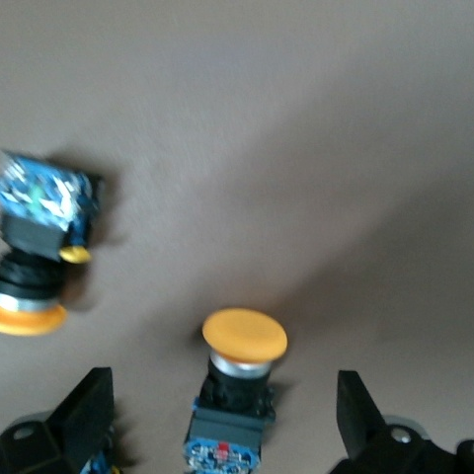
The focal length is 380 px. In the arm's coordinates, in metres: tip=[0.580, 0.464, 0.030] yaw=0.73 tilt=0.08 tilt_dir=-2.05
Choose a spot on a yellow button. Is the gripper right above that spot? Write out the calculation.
Yellow button: pixel (245, 336)
Where the gripper would land: (229, 371)
Offset right in the picture ≈ 0.007 m
Offset up in the picture ≈ 0.014 m
Picture right, in the arm's axes = (cos(yaw), sin(yaw)) = (cos(0.73), sin(0.73)) = (0.745, 0.667)
Picture up, in the arm's axes = (-sin(yaw), cos(yaw)) = (-0.667, 0.745)
Move = offset right * picture right + offset up * picture up = 0.007 * (0.745, 0.667) + 0.014 * (-0.667, 0.745) = (-0.004, 0.015) m
New position = tip + move = (0.580, 0.464) + (-0.004, 0.015) = (0.576, 0.479) m
Distance to move = sqrt((-0.004)^2 + 0.015^2) = 0.016 m
Lined up (within 0.02 m)? 0.016 < 0.02, so yes
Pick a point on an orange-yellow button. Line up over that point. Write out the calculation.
Orange-yellow button: pixel (17, 323)
Where the gripper would land: (229, 371)
Offset right in the picture ≈ -0.091 m
Offset up in the picture ≈ 0.024 m
Picture right, in the arm's axes = (cos(yaw), sin(yaw)) = (cos(0.73), sin(0.73)) = (0.745, 0.667)
Picture up, in the arm's axes = (-sin(yaw), cos(yaw)) = (-0.667, 0.745)
Move = offset right * picture right + offset up * picture up = -0.091 * (0.745, 0.667) + 0.024 * (-0.667, 0.745) = (-0.084, -0.043) m
New position = tip + move = (0.580, 0.464) + (-0.084, -0.043) = (0.496, 0.421) m
Distance to move = sqrt((-0.084)^2 + (-0.043)^2) = 0.094 m
Lined up already (within 0.02 m)? 0.094 >= 0.02, so no
